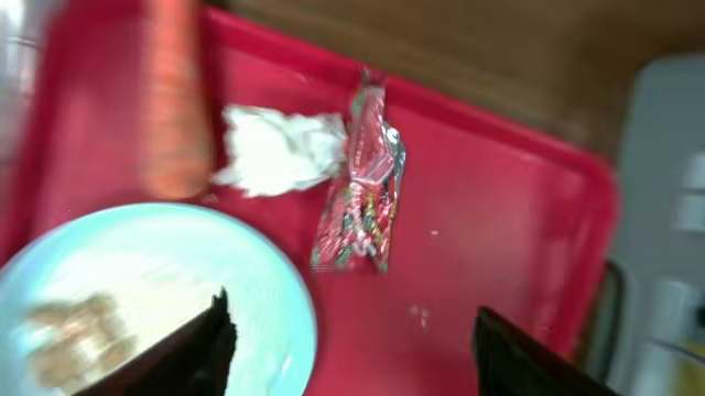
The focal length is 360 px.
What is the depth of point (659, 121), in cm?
27.3
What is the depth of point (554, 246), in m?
0.30
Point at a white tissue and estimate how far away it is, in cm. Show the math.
Position in the image: (280, 149)
Endpoints: (226, 149), (346, 160)
Size in pixels = √((346 - 226)² + (160 - 149)²) = 121 px
Actual size ≈ 7.1 cm
Depth = focal length · actual size / size in pixels = 360 · 7.1 / 121 = 21.1 cm
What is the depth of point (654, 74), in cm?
27.9
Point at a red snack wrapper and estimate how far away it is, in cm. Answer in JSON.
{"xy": [361, 188], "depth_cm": 23.9}
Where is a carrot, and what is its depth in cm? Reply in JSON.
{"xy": [175, 110], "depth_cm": 18.6}
